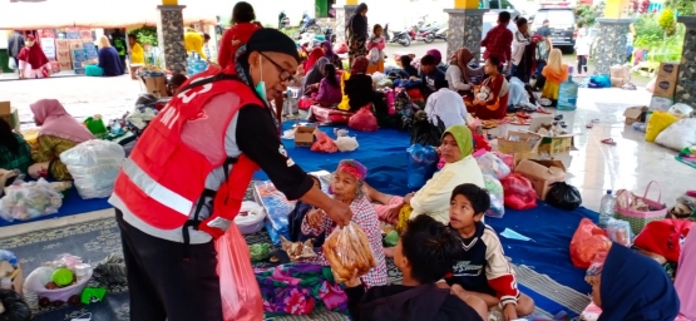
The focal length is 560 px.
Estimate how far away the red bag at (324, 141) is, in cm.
624.6
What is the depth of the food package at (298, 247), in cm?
347.1
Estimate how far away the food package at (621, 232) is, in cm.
377.9
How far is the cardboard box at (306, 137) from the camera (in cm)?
641.8
